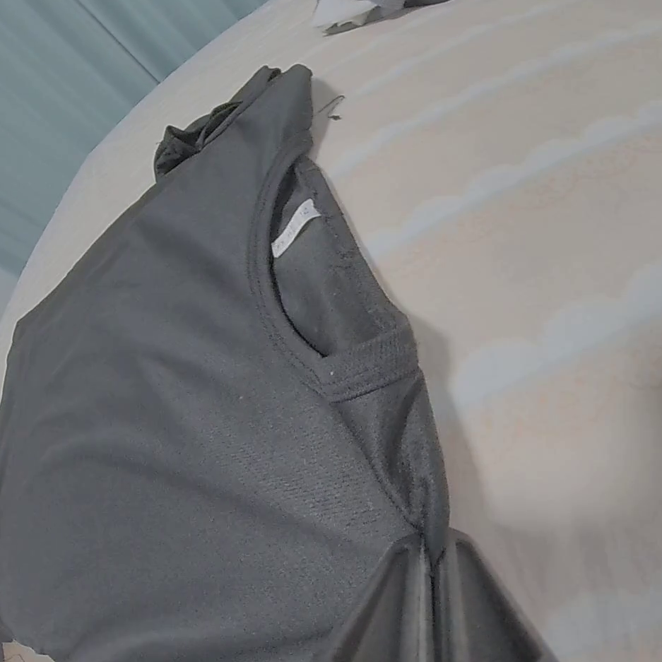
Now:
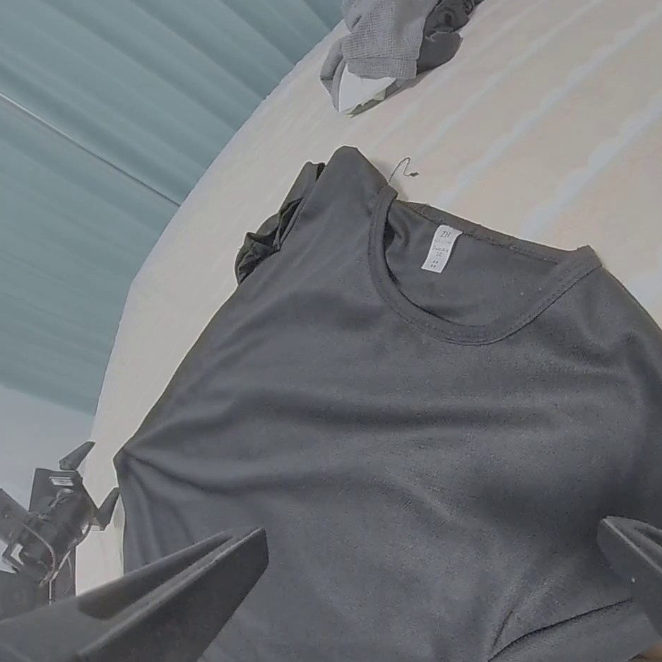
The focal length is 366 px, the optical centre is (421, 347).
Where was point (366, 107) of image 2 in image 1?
[341, 28]
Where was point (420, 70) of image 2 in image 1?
[409, 3]
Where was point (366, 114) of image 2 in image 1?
[338, 36]
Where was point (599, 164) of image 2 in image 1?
[535, 167]
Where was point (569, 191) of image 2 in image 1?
[482, 189]
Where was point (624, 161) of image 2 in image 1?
[567, 172]
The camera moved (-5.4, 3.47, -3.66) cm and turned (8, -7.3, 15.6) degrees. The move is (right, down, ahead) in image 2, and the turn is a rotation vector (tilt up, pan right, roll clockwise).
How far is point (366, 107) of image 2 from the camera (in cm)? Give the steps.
Match in image 1: (341, 28)
Lens distortion: too large to triangulate
Depth by eye ≈ 40.2 cm
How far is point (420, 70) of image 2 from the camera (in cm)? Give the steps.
Match in image 1: (409, 3)
Lens distortion: too large to triangulate
Depth by eye ≈ 35.3 cm
